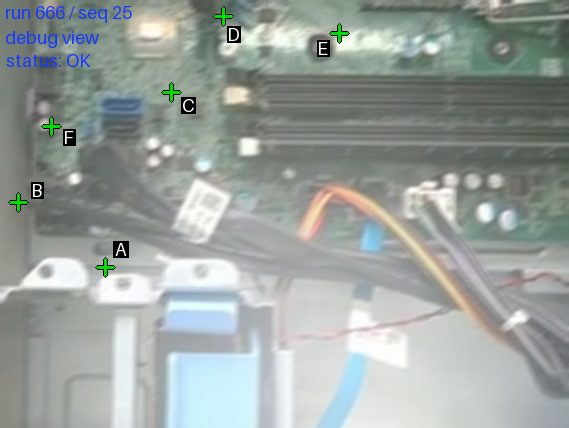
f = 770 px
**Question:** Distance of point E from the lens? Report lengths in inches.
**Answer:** Approx. 12.9 inches

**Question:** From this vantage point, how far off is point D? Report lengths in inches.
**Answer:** Approx. 12.8 inches

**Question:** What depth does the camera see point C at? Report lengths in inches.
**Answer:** Approx. 12.6 inches

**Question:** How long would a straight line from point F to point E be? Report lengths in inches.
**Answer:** Approx. 4.9 inches

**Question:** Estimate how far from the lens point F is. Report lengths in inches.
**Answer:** Approx. 12.1 inches

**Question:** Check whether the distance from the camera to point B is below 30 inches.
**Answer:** Yes

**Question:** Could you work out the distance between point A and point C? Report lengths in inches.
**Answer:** Approx. 3.1 inches

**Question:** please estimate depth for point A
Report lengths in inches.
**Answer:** Approx. 12.7 inches

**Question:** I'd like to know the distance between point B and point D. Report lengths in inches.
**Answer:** Approx. 4.5 inches

